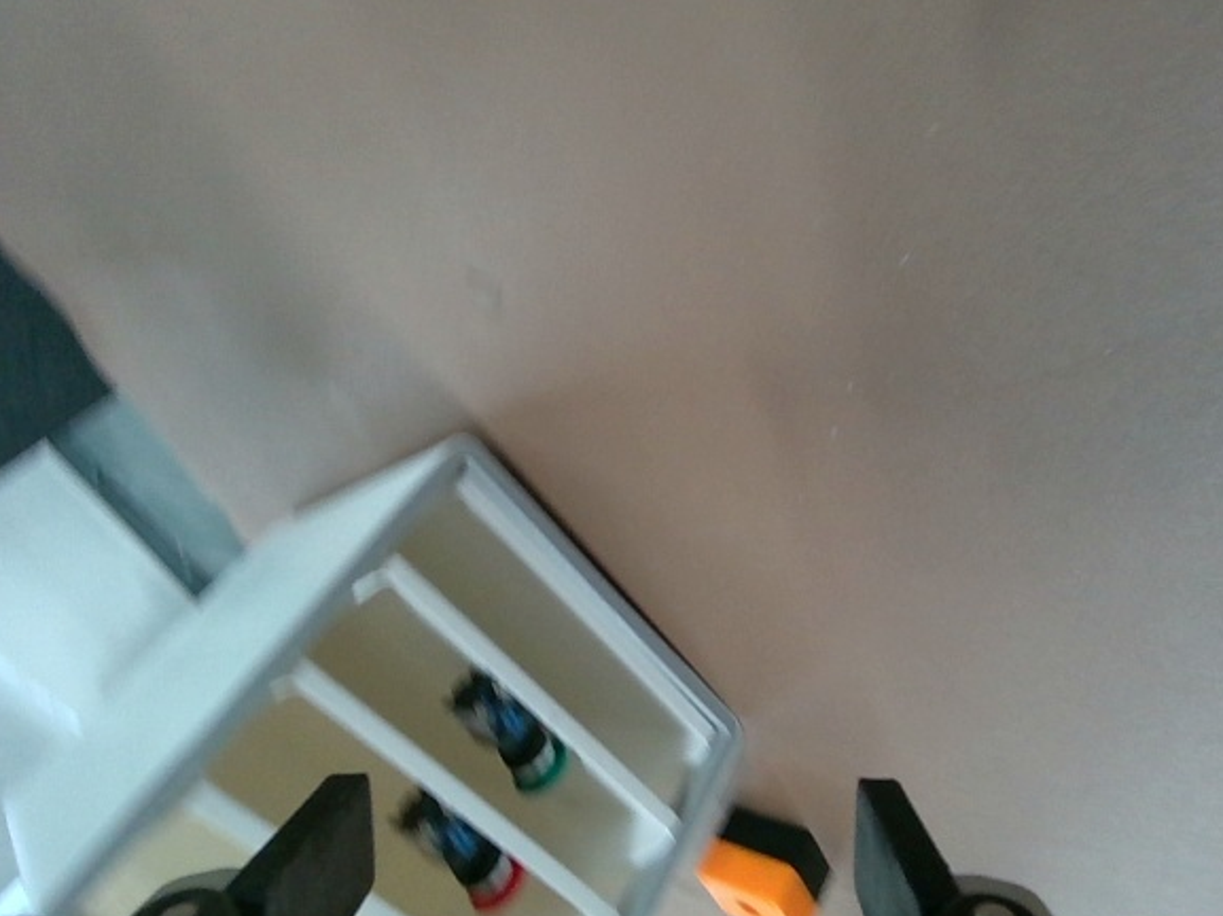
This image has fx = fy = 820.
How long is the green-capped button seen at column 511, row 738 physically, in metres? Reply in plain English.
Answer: Estimated 0.085 meters.
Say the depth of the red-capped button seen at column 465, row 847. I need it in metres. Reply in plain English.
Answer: Roughly 0.452 meters from the viewpoint.
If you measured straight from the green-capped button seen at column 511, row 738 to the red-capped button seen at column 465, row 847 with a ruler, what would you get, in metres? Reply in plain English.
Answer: Estimated: 0.063 meters.
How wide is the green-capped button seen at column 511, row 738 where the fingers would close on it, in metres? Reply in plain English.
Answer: About 0.031 meters across.
